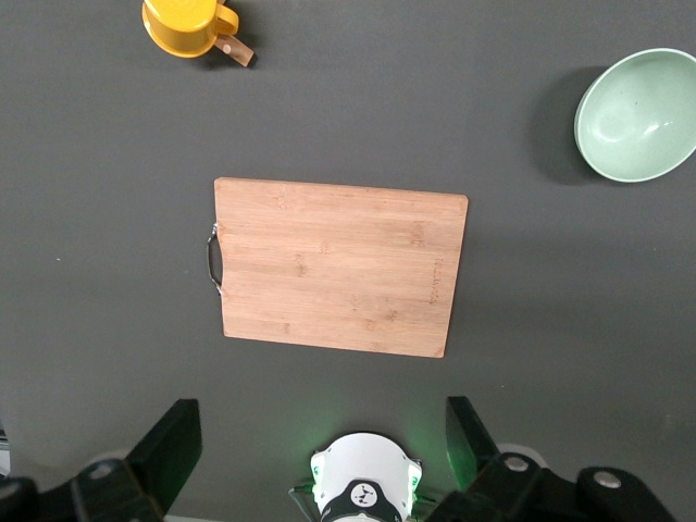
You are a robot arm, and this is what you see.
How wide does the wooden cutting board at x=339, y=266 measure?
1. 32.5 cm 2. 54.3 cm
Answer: 1
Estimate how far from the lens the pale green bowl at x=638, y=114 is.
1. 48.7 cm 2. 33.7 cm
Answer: 1
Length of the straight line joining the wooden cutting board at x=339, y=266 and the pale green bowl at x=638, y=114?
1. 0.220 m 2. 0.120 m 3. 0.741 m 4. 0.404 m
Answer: 4
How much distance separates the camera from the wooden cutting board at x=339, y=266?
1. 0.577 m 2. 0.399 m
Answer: 1
